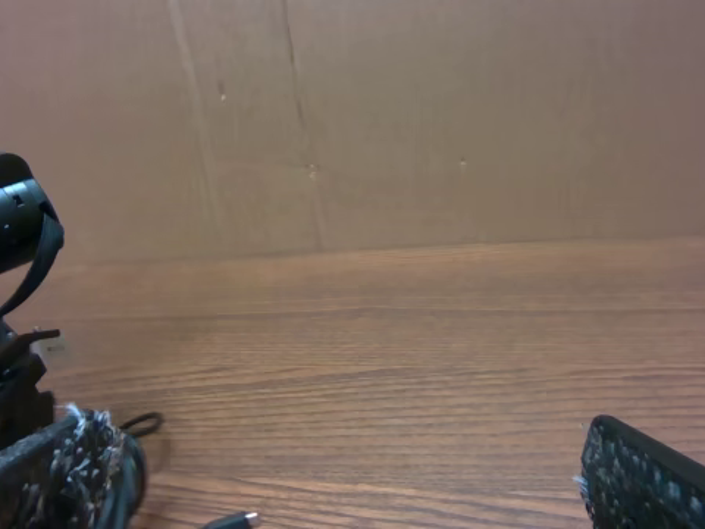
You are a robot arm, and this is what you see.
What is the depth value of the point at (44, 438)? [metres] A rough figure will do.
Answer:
The camera is 0.08 meters from the point at (44, 438).
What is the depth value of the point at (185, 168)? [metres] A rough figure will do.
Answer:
The camera is 0.64 meters from the point at (185, 168).
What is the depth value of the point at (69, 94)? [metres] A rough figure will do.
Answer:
The camera is 0.63 meters from the point at (69, 94).
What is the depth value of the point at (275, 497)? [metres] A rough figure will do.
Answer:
The camera is 0.31 meters from the point at (275, 497).
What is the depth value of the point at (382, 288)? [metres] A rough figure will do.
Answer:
The camera is 0.54 meters from the point at (382, 288).
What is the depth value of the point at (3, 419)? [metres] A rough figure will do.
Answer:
The camera is 0.26 meters from the point at (3, 419).
